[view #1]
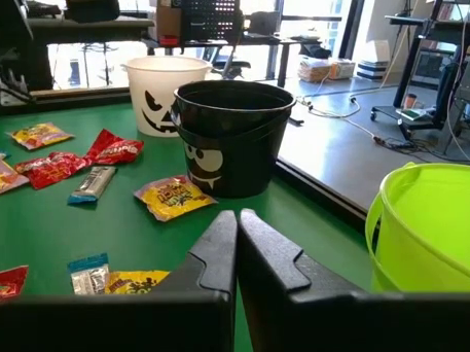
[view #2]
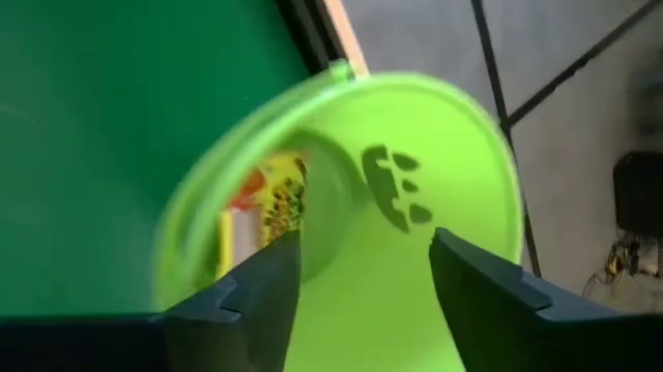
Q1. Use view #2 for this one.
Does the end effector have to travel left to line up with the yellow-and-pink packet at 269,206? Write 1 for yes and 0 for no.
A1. 1

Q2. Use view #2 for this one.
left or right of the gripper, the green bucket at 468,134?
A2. Right

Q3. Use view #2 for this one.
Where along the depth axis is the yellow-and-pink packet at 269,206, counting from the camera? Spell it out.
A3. One hundred seventy-two millimetres

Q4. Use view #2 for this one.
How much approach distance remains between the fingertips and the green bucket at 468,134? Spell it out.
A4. Thirty-seven millimetres

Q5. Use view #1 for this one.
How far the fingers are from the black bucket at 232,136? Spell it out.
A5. Two hundred fifty-four millimetres

